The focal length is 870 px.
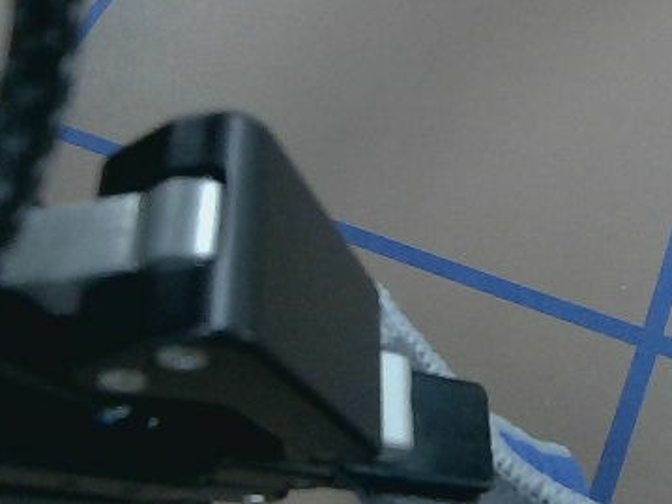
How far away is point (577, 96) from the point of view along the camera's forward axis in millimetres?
480

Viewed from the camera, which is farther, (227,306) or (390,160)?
(390,160)

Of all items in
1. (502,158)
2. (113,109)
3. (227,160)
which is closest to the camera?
(227,160)

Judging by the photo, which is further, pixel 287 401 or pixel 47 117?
pixel 287 401

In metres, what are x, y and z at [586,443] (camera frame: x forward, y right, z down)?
(0.404, 0.117, 0.089)

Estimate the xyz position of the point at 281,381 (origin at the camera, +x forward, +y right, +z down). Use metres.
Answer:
(0.112, -0.007, 0.016)

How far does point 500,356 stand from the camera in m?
0.43

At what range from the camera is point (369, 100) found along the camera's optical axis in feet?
1.67

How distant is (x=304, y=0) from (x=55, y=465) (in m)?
0.46

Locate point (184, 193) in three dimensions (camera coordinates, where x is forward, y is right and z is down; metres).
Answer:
(0.106, -0.018, -0.007)

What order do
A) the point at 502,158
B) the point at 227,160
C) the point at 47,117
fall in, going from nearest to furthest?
the point at 47,117
the point at 227,160
the point at 502,158

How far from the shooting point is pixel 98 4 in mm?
589

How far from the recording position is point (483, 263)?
0.45m

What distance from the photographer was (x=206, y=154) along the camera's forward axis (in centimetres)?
10.7

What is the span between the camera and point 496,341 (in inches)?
17.05

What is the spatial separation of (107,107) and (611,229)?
0.31 meters

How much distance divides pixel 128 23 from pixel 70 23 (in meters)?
0.52

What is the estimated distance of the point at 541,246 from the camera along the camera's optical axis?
0.45 m

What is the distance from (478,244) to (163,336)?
36.7 centimetres

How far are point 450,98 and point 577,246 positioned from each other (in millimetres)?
118

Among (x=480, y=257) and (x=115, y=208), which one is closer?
(x=115, y=208)

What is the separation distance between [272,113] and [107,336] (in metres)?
0.42

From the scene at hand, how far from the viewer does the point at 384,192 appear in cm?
48.2
